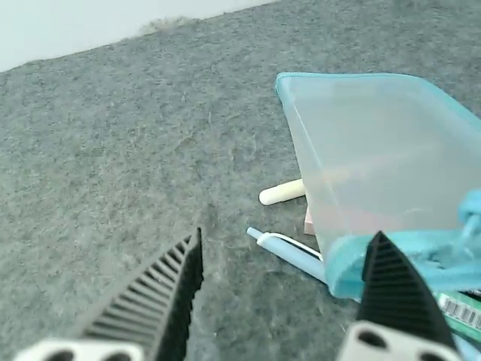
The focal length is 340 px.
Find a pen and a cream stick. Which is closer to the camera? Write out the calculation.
Pen: at (297, 253), depth ~ 20.2 cm
Cream stick: at (282, 193), depth ~ 22.9 cm
Compare the depths: 20.2 < 22.9
Answer: pen
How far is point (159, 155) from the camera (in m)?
0.268
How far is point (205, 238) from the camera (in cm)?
22.1
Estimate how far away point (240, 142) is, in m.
0.267
